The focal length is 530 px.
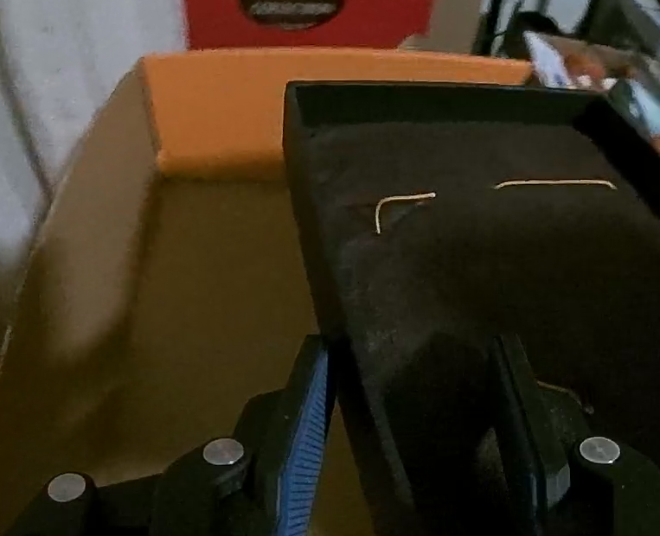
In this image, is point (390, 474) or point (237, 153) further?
point (237, 153)

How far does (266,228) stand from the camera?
0.324 metres

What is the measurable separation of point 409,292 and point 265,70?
0.629ft

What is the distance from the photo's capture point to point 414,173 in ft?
0.594

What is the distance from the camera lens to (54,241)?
0.696 feet

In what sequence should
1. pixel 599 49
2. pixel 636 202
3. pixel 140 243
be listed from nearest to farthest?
1. pixel 636 202
2. pixel 140 243
3. pixel 599 49

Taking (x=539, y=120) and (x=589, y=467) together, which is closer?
(x=589, y=467)

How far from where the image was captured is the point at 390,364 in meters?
0.129

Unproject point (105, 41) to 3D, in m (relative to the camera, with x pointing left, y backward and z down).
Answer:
(0.187, -0.376, -0.175)

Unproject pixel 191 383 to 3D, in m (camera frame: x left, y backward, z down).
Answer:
(0.072, -0.264, 0.059)

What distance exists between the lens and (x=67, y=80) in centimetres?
27.7

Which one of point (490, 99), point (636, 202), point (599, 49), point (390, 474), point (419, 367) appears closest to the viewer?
point (390, 474)

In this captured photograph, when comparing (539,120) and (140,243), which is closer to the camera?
(539,120)

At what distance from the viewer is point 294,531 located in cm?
7.8

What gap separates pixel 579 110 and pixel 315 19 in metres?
0.427

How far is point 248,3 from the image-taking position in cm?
53.8

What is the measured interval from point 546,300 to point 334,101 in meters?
0.105

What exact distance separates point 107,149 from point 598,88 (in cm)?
67.4

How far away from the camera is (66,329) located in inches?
8.62

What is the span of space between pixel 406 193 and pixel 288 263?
0.146 meters

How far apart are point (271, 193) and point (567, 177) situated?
0.653 feet

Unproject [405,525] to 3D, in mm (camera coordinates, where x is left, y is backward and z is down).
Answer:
(-13, -98, 52)

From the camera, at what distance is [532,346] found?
0.137 m
